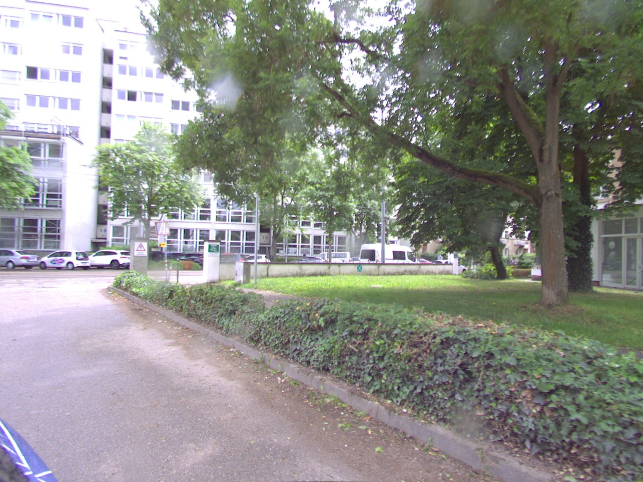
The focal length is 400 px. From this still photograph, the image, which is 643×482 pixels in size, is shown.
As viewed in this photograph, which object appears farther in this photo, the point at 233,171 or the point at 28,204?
the point at 28,204

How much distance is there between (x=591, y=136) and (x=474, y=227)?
434 centimetres

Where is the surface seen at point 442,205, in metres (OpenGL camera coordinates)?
(3.93, 1.12, -12.92)

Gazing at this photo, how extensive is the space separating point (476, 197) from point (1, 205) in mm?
33577

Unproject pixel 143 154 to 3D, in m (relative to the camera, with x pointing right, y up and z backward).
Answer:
(-14.96, 7.12, -34.03)

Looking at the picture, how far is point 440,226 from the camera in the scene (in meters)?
13.1

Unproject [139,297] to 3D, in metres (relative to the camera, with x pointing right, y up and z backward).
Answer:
(-5.01, -1.50, -11.14)

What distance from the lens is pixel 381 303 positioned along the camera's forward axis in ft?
33.0

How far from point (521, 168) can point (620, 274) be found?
442 inches

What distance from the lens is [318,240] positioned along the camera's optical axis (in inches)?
2543

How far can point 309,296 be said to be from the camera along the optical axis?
12120mm

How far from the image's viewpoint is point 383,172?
1679 centimetres

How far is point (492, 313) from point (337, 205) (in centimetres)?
1819

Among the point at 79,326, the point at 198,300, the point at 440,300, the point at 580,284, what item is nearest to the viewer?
the point at 198,300

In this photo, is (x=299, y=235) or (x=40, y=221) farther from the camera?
(x=299, y=235)

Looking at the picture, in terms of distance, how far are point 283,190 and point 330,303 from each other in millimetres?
5088

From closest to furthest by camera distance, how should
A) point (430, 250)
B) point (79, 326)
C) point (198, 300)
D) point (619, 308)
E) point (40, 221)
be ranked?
point (198, 300)
point (79, 326)
point (619, 308)
point (40, 221)
point (430, 250)

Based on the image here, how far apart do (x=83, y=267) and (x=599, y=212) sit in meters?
32.8

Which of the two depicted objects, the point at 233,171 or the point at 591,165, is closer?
the point at 233,171

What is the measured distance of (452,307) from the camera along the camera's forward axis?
8832 millimetres

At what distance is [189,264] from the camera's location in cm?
3553

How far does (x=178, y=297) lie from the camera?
8.58m

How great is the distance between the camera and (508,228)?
13068 mm
